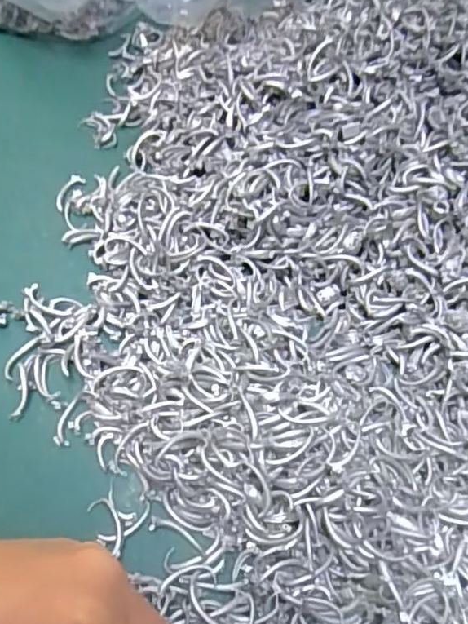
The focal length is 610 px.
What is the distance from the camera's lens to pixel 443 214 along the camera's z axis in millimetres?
372

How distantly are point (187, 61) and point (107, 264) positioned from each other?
0.173 m

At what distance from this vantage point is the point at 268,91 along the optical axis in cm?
41.7

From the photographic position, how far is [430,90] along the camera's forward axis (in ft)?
1.351

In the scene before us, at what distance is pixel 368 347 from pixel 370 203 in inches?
3.63

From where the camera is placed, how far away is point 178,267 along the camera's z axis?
367 millimetres

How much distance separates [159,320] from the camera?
353 millimetres

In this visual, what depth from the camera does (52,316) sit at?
350 millimetres

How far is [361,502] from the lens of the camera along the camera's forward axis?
0.927 feet

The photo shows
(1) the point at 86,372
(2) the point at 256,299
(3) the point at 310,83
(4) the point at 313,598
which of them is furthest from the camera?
(3) the point at 310,83

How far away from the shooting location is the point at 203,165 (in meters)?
0.410

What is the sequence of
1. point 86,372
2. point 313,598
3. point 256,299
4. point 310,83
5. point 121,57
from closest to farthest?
point 313,598
point 86,372
point 256,299
point 310,83
point 121,57

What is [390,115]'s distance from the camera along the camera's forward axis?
1.294ft

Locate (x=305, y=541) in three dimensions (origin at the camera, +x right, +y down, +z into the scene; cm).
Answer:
(3.4, 11.0, 28.5)

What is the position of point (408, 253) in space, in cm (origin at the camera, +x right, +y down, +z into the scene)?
(10.2, -3.3, 36.5)

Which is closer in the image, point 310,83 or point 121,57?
point 310,83

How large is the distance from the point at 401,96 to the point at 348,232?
0.100m

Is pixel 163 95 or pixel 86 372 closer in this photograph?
pixel 86 372

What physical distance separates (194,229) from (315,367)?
0.113m

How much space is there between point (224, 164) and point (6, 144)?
0.148 m

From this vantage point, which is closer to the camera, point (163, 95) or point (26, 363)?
point (26, 363)

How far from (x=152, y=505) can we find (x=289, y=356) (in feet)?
0.357

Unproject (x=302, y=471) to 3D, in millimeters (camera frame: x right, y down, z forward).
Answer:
(33, 78, 292)
